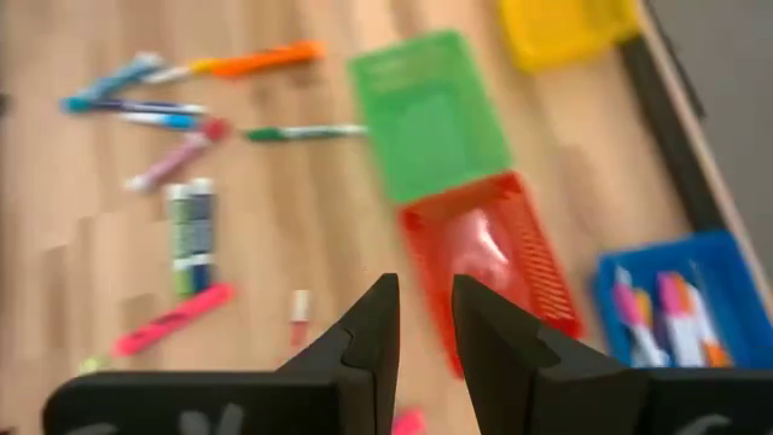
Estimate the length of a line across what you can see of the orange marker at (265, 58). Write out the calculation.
Actual span ≈ 13.1 cm
Edge pixels: (211, 70), (321, 47)
Span in the image = √((321 − 211)² + (70 − 47)²) = 112 px
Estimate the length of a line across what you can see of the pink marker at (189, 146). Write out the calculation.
Actual span ≈ 12.5 cm
Edge pixels: (129, 189), (225, 121)
Span in the image = √((225 − 129)² + (189 − 121)²) = 118 px
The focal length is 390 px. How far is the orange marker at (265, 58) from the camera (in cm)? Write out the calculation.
Depth = focal length × actual span ÷ span in the image = 390 × 13.1 ÷ 112 = 45.6 cm
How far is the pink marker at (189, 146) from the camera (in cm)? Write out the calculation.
Depth = focal length × actual span ÷ span in the image = 390 × 12.5 ÷ 118 = 41.3 cm
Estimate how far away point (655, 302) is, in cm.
35.6
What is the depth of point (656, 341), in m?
0.35
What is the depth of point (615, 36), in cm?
37.2
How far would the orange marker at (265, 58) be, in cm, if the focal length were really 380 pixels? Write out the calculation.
Depth = focal length × actual span ÷ span in the image = 380 × 13.1 ÷ 112 = 44.4 cm
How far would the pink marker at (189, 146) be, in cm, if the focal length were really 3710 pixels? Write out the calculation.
Depth = focal length × actual span ÷ span in the image = 3710 × 12.5 ÷ 118 = 393.0 cm
